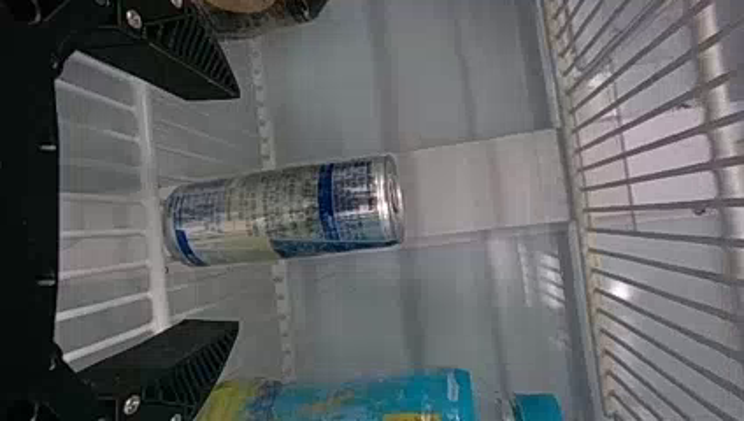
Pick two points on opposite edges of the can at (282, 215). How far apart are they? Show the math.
Actual size ≈ 4.9 cm
Opposite edges: (277, 169), (287, 256)
Size in the image = √((287 − 277)² + (256 − 169)²) = 88 px
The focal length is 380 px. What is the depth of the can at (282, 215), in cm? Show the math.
Distance = focal length × actual size / size in the image = 380 × 4.9 / 88 = 21.2 cm
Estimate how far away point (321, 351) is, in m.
0.391
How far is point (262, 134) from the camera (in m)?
0.376
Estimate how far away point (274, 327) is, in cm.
35.5
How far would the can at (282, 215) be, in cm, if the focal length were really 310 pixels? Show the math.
Distance = focal length × actual size / size in the image = 310 × 4.9 / 88 = 17.3 cm
